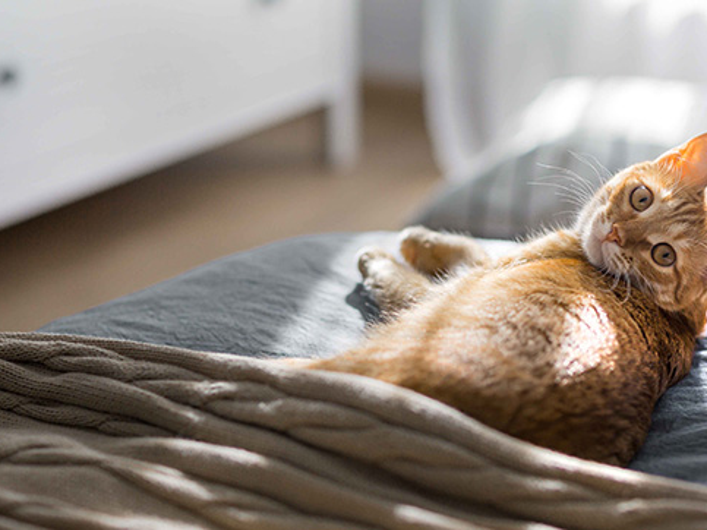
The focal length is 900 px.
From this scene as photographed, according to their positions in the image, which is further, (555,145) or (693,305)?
(555,145)

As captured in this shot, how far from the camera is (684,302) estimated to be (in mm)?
1167

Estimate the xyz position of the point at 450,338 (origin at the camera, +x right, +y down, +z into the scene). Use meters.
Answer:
(0.09, 0.07, 0.88)

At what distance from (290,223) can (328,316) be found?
1.65 m

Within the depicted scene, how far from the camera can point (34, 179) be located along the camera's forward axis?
214 centimetres

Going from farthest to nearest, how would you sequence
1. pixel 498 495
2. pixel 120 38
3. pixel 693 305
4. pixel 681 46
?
pixel 681 46 → pixel 120 38 → pixel 693 305 → pixel 498 495

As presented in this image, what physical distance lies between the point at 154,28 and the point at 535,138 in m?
1.10

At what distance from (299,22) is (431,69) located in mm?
521

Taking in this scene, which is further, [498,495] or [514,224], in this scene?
[514,224]

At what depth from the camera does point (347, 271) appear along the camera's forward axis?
4.36 ft

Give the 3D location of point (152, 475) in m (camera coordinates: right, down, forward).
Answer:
(-0.17, 0.18, 0.76)

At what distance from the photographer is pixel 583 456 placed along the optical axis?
0.81m

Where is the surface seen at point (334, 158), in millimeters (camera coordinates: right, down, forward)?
(-71, -396, 3357)

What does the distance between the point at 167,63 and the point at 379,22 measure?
1.64 meters

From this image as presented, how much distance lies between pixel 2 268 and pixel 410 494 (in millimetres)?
1958

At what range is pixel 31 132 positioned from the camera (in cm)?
211

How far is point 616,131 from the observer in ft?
6.16

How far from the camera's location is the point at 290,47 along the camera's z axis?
3.00 m

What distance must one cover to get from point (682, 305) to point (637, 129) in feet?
2.71

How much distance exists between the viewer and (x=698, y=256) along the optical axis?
1.17 meters

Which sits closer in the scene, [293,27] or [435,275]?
[435,275]

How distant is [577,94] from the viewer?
229 centimetres

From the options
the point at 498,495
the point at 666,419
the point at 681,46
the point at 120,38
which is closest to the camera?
the point at 498,495
